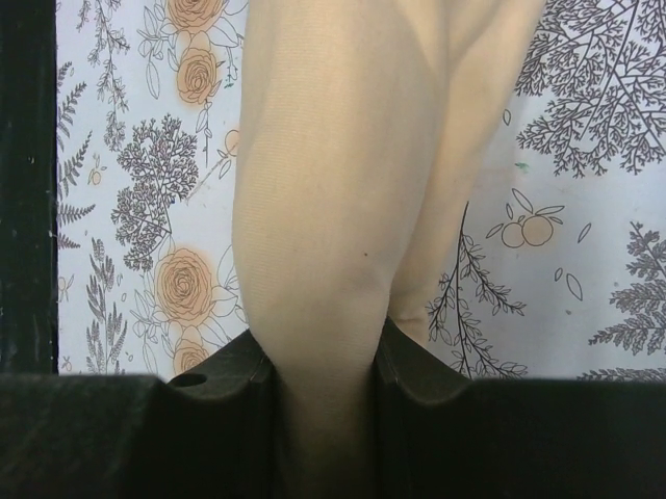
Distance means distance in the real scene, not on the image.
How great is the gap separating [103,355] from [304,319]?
0.205 metres

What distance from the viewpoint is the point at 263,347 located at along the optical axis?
0.307 feet

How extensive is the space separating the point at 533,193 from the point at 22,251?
31.0 cm

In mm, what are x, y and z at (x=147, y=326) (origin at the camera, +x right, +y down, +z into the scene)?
(-102, 40, 223)

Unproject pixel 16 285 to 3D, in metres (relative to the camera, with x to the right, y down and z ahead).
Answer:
(-0.218, 0.022, 0.278)

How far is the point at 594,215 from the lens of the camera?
132 mm

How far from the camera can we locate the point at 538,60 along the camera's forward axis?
137 mm

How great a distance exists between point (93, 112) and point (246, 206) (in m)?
0.202

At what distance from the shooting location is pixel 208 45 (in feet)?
0.648

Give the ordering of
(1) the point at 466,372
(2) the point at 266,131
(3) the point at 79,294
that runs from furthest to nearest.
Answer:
(3) the point at 79,294, (1) the point at 466,372, (2) the point at 266,131

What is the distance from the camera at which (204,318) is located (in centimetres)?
20.5

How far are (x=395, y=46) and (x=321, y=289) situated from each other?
0.189 feet

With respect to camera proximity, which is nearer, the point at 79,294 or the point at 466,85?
the point at 466,85

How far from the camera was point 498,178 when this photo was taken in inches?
5.66

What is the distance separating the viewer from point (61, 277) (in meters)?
0.255

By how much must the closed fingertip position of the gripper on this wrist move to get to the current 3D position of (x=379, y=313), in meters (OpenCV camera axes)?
(0.012, -0.005, -0.052)

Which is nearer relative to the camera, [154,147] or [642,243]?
[642,243]

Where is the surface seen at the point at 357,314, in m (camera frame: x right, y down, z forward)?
(0.005, 0.013, 0.091)

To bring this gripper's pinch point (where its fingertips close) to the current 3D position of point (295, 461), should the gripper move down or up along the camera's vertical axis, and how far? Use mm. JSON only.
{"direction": "down", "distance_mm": 30}

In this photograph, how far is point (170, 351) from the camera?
216mm

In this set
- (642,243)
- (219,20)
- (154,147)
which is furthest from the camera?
(154,147)

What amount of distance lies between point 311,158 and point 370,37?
0.030 meters

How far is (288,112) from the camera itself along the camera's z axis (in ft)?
0.293

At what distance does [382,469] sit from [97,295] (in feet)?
0.718

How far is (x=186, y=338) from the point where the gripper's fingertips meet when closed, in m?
0.100

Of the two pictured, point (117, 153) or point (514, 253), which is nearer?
point (514, 253)

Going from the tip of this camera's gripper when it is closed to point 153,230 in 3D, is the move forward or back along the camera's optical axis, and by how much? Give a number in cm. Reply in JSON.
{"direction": "forward", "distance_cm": 6.9}
